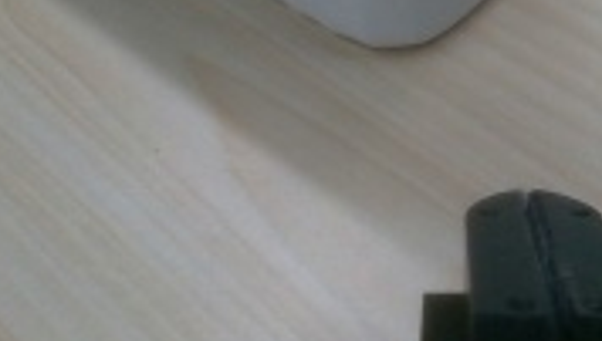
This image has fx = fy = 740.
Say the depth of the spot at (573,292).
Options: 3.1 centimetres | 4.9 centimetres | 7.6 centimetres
7.6 centimetres

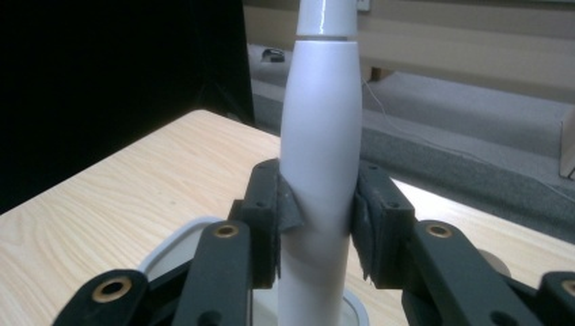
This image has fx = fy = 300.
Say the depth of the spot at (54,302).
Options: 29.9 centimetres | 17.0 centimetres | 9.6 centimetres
29.9 centimetres

